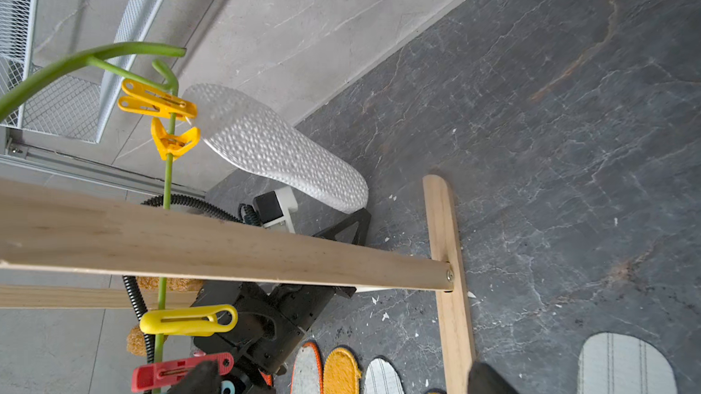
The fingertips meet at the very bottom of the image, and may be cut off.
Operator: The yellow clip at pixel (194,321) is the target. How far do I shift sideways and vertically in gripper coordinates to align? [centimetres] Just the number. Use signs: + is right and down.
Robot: -9.6, 5.9
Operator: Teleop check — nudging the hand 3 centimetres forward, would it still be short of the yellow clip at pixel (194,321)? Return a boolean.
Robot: True
